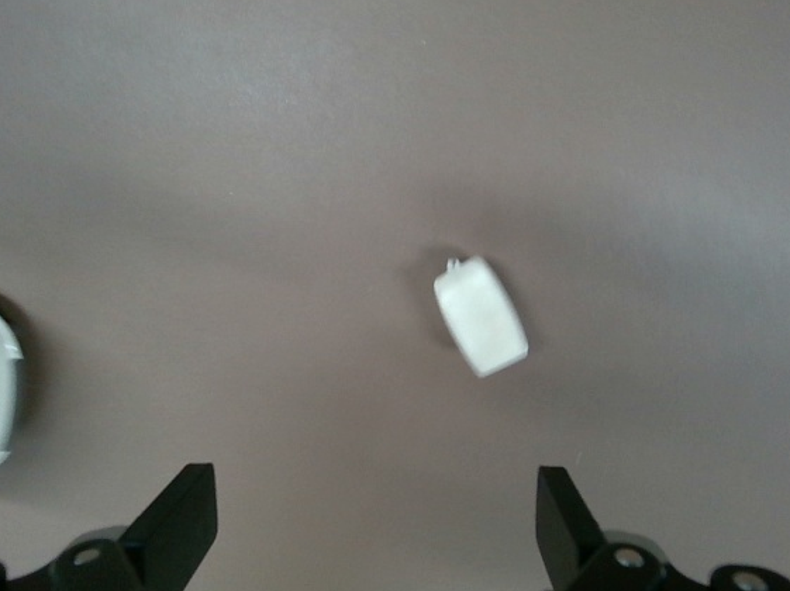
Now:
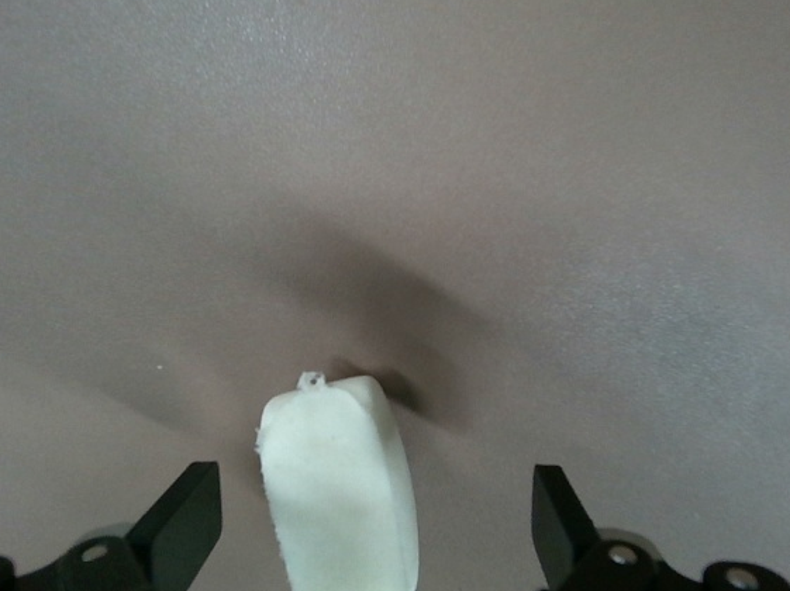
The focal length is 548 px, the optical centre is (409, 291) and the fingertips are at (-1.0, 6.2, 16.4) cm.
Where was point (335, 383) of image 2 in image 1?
[465, 262]
